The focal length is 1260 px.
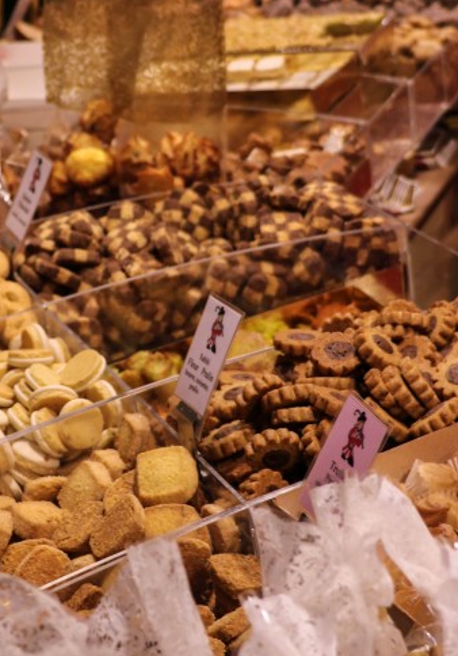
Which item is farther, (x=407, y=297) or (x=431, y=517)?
(x=407, y=297)

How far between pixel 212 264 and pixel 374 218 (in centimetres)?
30

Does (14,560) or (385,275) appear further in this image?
(385,275)

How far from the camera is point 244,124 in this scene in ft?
8.18

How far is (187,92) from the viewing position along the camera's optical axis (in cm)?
233

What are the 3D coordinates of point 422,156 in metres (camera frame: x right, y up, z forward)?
(0.43, 0.38, 2.81)

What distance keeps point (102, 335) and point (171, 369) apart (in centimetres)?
12

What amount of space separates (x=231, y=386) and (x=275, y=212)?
0.53 meters

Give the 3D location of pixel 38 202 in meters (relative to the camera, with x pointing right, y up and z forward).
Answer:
(-0.31, 0.20, 2.04)

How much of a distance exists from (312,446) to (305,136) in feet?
3.55

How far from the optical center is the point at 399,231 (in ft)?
6.47

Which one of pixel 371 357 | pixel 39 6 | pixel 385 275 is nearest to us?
pixel 371 357

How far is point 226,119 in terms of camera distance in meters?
2.48

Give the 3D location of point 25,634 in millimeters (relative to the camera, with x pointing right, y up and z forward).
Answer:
(-163, -246, 1007)

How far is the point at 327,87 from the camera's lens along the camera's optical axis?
2.52m

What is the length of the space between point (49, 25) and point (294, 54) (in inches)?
23.2

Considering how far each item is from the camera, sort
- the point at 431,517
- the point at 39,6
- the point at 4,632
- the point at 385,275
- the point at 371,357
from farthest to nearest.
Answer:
the point at 39,6, the point at 385,275, the point at 371,357, the point at 431,517, the point at 4,632

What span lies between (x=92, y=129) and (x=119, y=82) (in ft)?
0.37

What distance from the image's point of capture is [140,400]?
1.57 metres

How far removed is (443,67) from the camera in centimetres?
273

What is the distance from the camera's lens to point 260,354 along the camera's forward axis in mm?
1751

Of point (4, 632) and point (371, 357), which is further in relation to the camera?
point (371, 357)

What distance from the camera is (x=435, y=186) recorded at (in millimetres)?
2704
